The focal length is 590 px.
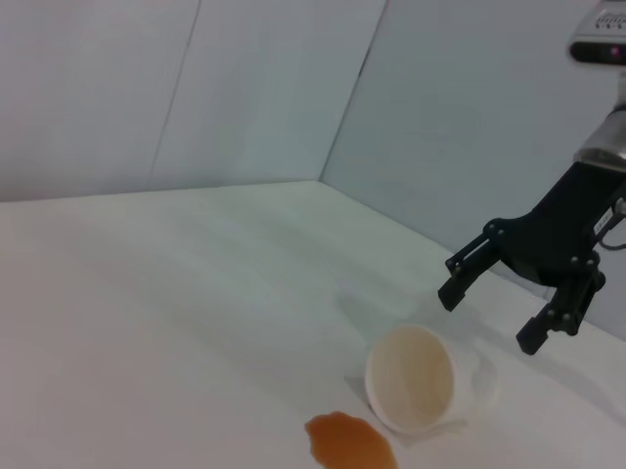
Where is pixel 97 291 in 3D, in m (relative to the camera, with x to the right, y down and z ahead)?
(-0.147, 0.039, 0.423)

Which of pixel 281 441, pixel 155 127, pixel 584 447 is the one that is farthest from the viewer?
pixel 155 127

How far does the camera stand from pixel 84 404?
31.9cm

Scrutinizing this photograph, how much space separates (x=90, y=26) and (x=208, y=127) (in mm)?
208

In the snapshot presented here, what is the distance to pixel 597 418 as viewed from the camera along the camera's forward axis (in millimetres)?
565

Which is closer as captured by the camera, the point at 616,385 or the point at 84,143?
the point at 84,143

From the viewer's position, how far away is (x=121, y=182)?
62.4 cm

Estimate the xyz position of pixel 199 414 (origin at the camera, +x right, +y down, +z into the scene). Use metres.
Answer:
(-0.062, 0.103, 0.347)

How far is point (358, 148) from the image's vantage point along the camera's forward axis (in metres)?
0.969

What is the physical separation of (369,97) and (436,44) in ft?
0.421

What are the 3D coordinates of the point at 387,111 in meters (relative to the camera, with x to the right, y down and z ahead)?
(0.128, -0.197, 0.939)

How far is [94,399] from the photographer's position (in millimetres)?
326

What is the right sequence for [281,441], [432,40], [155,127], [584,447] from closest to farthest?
[281,441]
[584,447]
[155,127]
[432,40]

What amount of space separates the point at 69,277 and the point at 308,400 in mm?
189

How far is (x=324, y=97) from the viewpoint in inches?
35.07

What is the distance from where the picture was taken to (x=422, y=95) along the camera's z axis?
35.74 inches

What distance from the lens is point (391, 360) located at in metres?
0.453

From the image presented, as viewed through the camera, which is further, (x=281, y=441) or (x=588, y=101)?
(x=588, y=101)

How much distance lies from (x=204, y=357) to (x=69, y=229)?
0.179m

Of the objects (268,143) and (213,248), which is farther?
(268,143)

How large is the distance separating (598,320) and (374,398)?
53.8 centimetres

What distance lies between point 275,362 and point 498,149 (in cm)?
56.9

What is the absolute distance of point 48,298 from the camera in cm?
39.3
